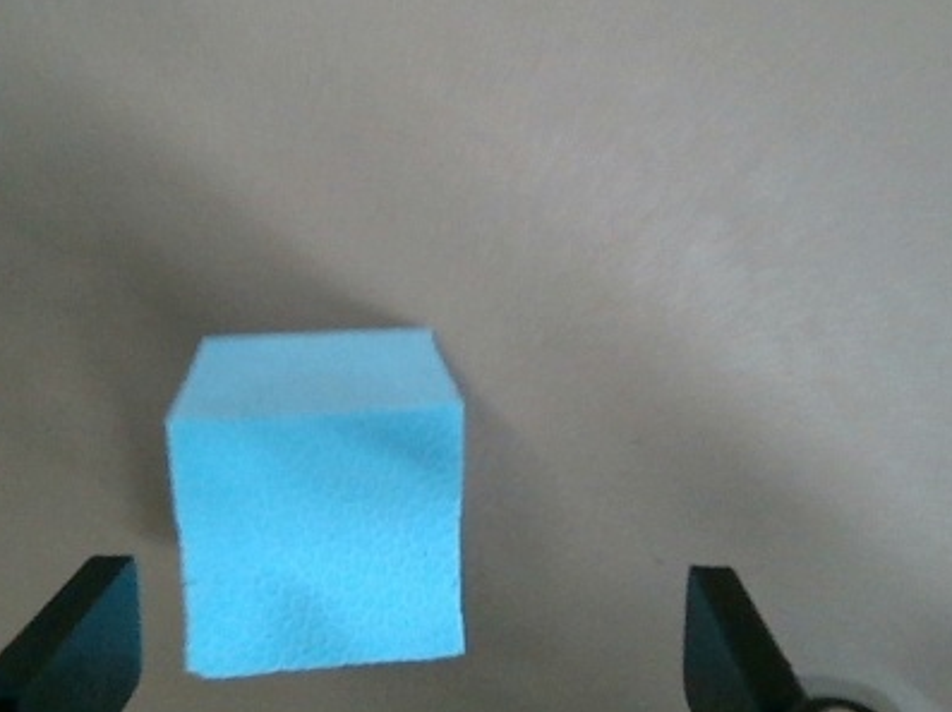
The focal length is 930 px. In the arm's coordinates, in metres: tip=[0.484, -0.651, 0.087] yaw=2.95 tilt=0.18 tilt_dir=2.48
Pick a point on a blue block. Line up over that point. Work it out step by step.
Blue block: pixel (312, 444)
Spot straight below the gripper: (401, 550)
Error right in the picture ≈ -0.017 m
Error up in the picture ≈ 0.024 m
Picture right, in the arm's axes = (cos(yaw), sin(yaw)) = (cos(2.95), sin(2.95)) = (-0.982, 0.190)
Picture up, in the arm's axes = (-sin(yaw), cos(yaw)) = (-0.190, -0.982)
Move = error right × picture right + error up × picture up = -0.017 × (-0.982, 0.190) + 0.024 × (-0.190, -0.982) = (0.012, -0.027) m
Target = tip + move = (0.484, -0.651) + (0.012, -0.027) = (0.496, -0.678) m
Length of the move = √(0.012² + (-0.027)²) = 0.030 m
Lined up to begin with (within 0.02 m)? 0.030 ≥ 0.02, so no
